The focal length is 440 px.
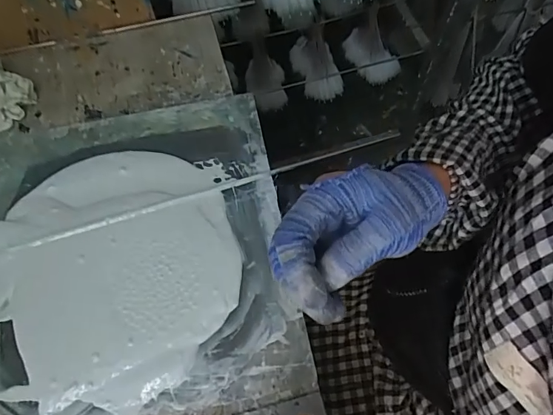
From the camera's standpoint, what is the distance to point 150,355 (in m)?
0.412

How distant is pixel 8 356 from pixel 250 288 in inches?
9.28

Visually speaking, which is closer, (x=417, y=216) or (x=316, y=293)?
(x=316, y=293)

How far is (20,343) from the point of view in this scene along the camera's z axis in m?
0.419

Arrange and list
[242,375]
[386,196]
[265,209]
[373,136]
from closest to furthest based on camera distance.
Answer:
[386,196] < [242,375] < [265,209] < [373,136]

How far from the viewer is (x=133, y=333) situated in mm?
418

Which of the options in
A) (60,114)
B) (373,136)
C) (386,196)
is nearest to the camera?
(386,196)

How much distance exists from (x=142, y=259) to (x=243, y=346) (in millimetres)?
139

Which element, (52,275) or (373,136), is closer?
(52,275)

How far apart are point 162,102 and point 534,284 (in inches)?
17.88

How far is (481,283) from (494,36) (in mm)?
1260

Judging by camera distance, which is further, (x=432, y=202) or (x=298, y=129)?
(x=298, y=129)

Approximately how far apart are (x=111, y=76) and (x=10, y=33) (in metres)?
0.135

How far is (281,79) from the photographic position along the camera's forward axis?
1242 mm

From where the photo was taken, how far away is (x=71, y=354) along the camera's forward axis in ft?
1.350

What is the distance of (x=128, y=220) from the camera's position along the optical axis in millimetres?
467

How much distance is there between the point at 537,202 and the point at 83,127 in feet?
1.576

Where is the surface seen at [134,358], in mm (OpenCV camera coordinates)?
(-133, 142, 410)

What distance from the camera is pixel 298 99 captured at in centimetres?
121.9

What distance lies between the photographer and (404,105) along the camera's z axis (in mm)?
1376

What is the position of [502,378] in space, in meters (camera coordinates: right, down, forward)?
(0.150, 0.114, 0.283)

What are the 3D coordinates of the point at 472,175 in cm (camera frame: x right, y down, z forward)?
(14.1, -2.3, 31.1)

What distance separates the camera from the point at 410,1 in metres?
1.073
